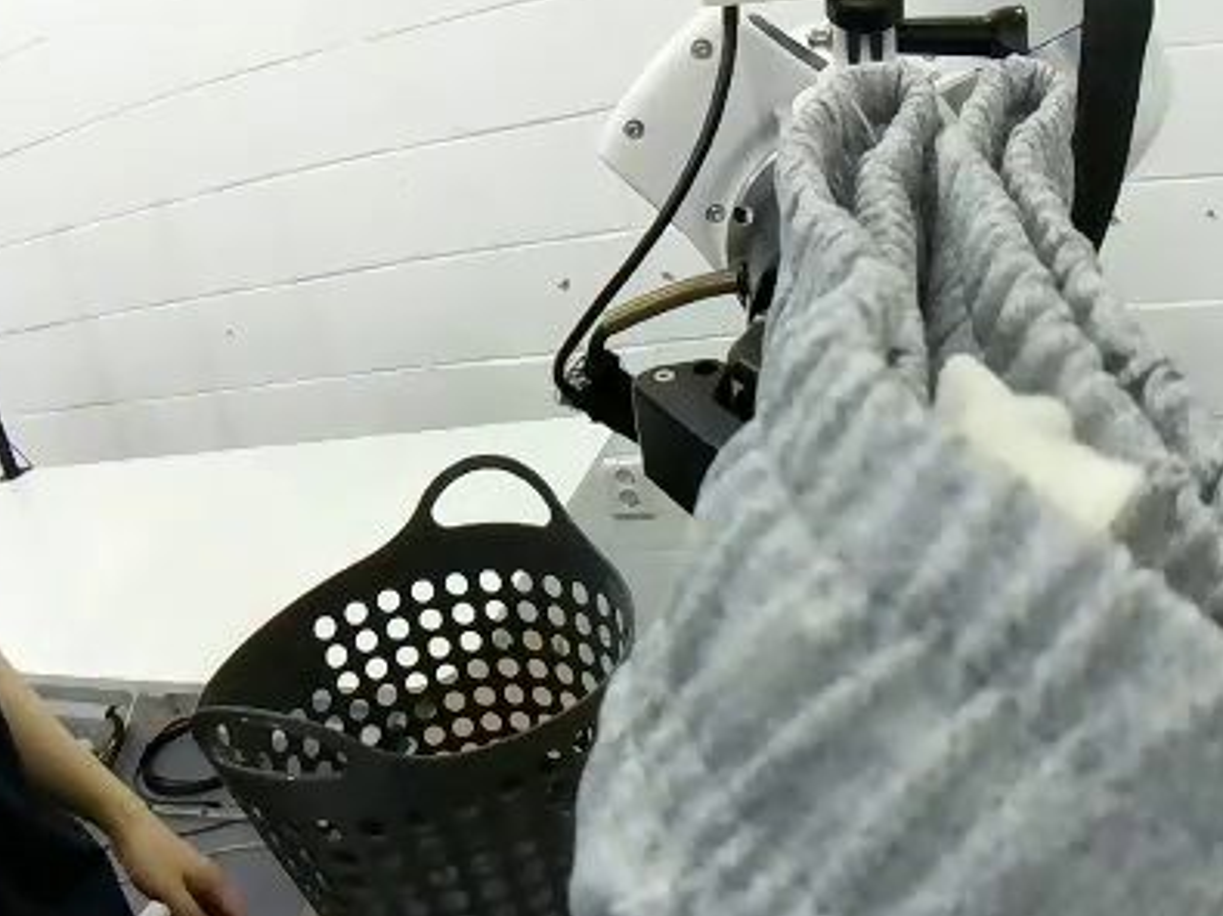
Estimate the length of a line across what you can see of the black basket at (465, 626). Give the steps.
Real size ~ 23.1 cm
Edge pixels: (294, 878), (629, 599)
Apparent size = sqrt((629 - 294)**2 + (878 - 599)**2) = 436 px
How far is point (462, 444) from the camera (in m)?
1.42
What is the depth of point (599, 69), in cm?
171.3
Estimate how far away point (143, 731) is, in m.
2.48
